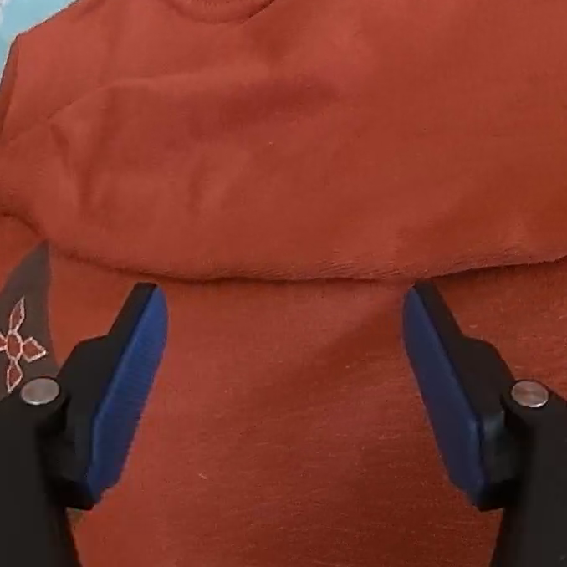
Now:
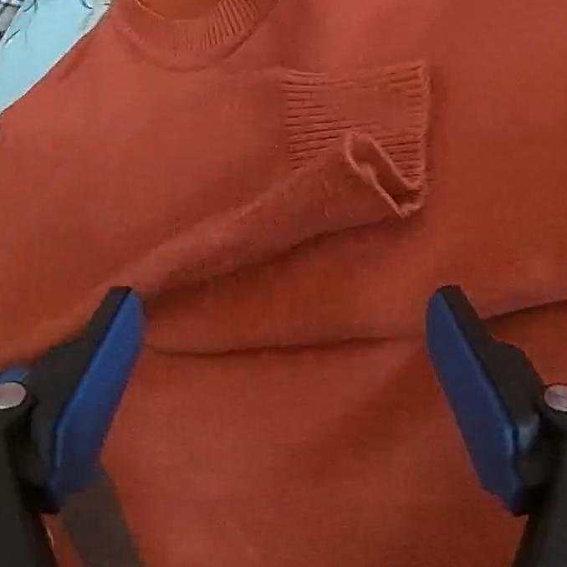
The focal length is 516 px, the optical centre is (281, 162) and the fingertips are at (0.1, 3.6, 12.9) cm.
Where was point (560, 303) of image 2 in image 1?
[528, 266]
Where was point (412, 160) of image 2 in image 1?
[414, 128]
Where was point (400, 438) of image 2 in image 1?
[366, 376]
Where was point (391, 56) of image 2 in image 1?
[410, 36]
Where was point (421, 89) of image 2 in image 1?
[433, 67]
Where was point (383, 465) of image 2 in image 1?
[346, 400]
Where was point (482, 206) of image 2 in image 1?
[469, 174]
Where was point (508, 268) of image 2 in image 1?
[485, 230]
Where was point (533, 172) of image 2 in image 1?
[521, 152]
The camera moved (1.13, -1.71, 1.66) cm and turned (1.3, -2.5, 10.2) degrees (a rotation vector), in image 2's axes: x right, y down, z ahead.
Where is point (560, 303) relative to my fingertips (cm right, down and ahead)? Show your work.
In image 1: (528, 266)
Lens distortion: too large to triangulate
Depth ≈ 12.0 cm
Right of the camera ≈ 7.5 cm
Down from the camera ≈ 3.8 cm
Offset = (right, down, depth) - fingertips = (7.5, 3.8, 12.0) - (0.1, 3.6, 12.9) = (7.4, 0.2, -0.9) cm
Would closing now pinch that exact spot? no
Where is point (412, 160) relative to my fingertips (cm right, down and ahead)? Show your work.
In image 1: (414, 128)
Lens distortion: small
With the camera's turn undone = (414, 128) rotated by (-1.3, 2.5, -10.2) degrees = (431, 114)
Parallax in y = 114 - 160 = -46 px
Pixels from centre = 114 - 162 = -48 px
Depth = (focal length × move down - pixels from centre × move ahead) / parallax = (516 × (-1.71) - (-48) × 1.66) / (-46) = (-882.36 - (-79.68)) / (-46) = -802.68 / (-46) = 17.4 cm
Right of the camera = (x - centre x) × depth / focal length = (412 - 281) × 17.4 / 516 = 4.4 cm
Down from the camera = (y - centre y) × depth / focal length = (160 - 162) × 17.4 / 516 = -0.1 cm
Offset = (right, down, depth) - fingertips = (4.4, -0.1, 17.4) - (0.1, 3.6, 12.9) = (4.3, -3.7, 4.5) cm
Would closing now pinch that exact spot? no
